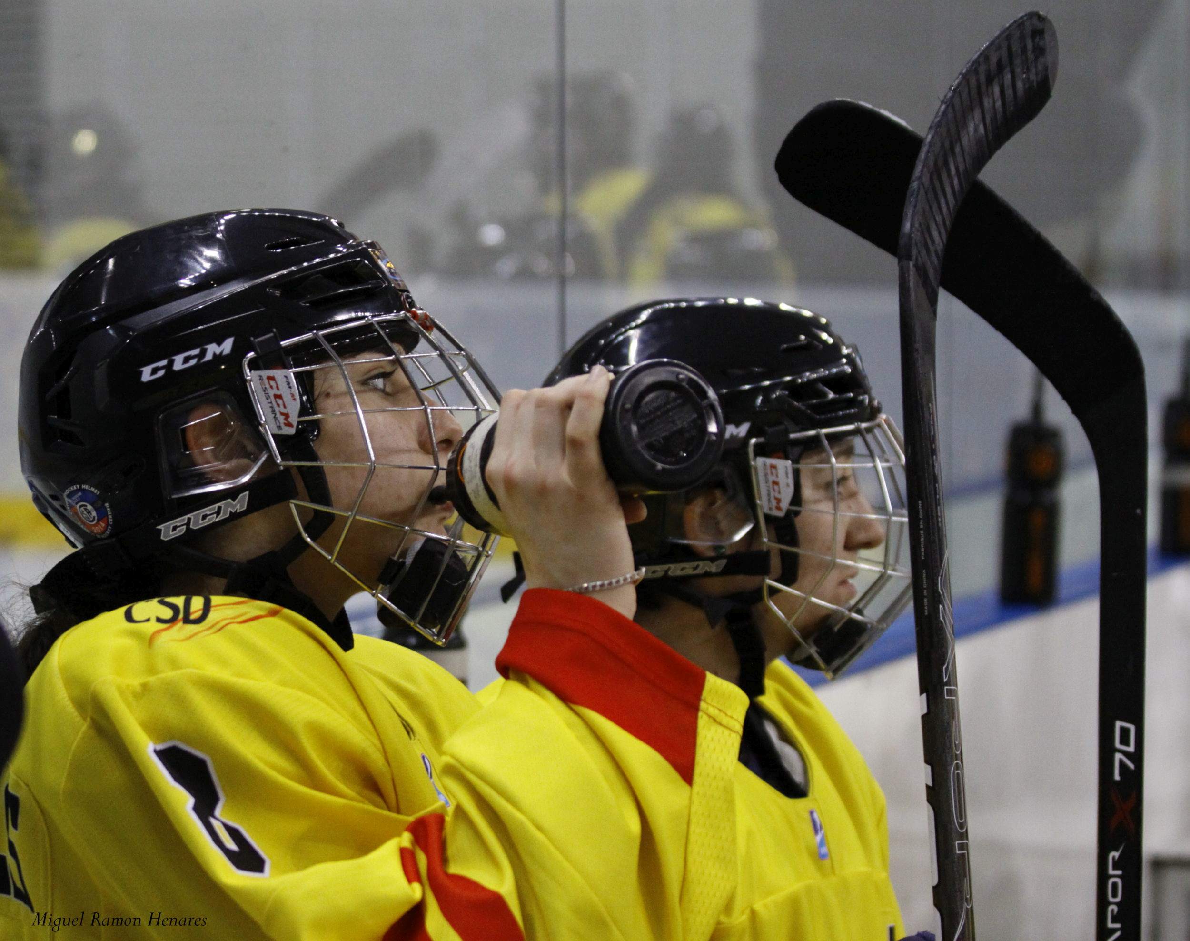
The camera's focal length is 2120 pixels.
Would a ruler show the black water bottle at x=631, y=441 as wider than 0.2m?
Nope
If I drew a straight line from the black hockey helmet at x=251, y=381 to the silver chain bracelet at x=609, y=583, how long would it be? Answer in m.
0.30m
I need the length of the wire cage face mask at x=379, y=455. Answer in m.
0.22m
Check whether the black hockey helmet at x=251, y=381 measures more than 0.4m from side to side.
Nope
